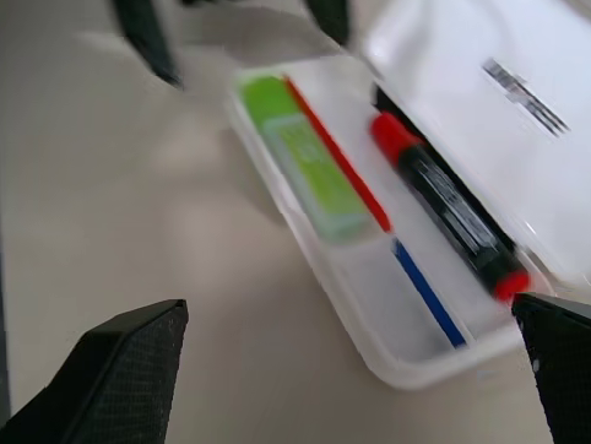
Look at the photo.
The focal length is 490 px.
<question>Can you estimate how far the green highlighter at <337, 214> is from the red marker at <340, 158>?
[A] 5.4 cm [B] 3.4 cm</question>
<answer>[B]</answer>
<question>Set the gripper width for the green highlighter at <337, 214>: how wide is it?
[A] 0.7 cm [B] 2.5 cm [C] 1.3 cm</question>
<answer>[B]</answer>
